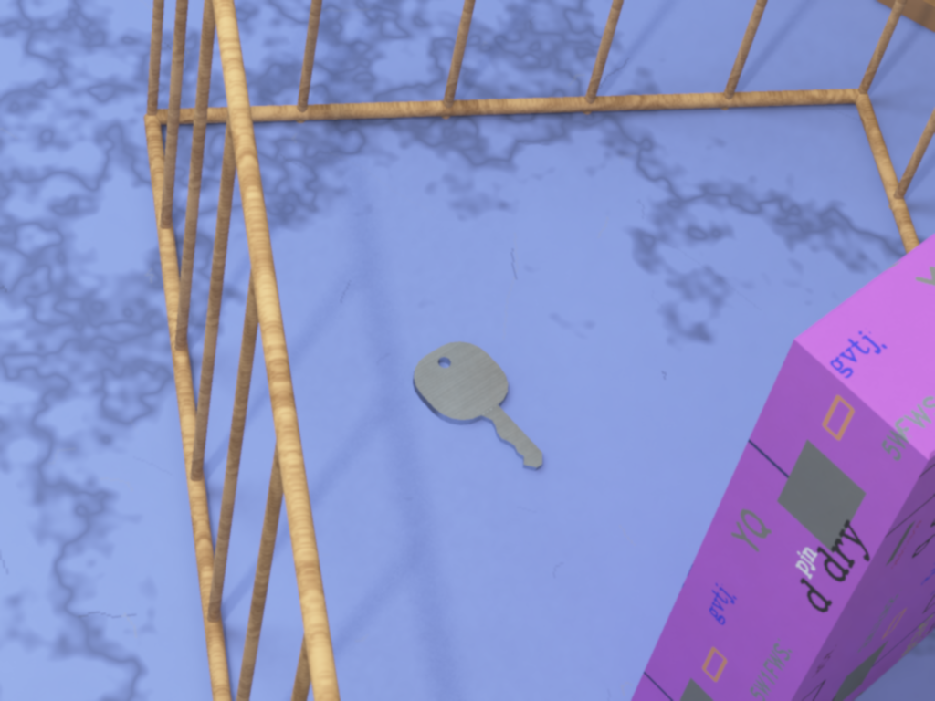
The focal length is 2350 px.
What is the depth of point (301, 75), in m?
0.74
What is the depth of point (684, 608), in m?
0.60
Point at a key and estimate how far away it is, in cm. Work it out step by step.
Pixel: (471, 394)
Edge pixels: (430, 353), (542, 465)
Span in the image = √((542 - 430)² + (465 - 353)²) = 158 px
Actual span ≈ 4.9 cm
Distance from the camera = focal length · actual span / span in the image = 2350 · 4.9 / 158 = 72.9 cm
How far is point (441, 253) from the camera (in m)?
0.74
